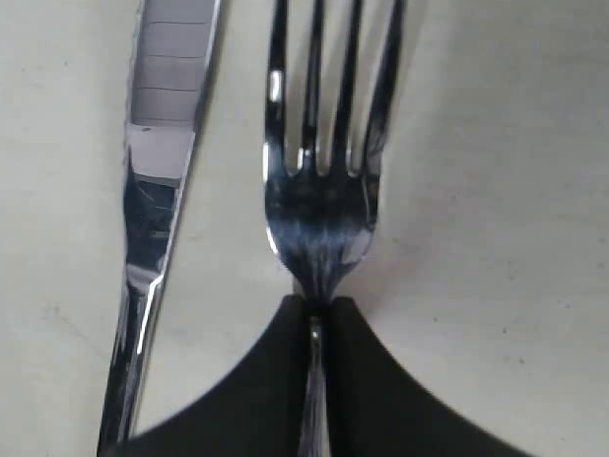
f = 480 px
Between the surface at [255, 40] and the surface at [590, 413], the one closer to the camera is the surface at [255, 40].
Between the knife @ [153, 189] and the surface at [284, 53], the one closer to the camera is the surface at [284, 53].
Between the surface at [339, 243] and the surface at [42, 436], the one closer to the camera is the surface at [339, 243].
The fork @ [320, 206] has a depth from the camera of 4.1 in.
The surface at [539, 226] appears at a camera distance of 4.0 in.
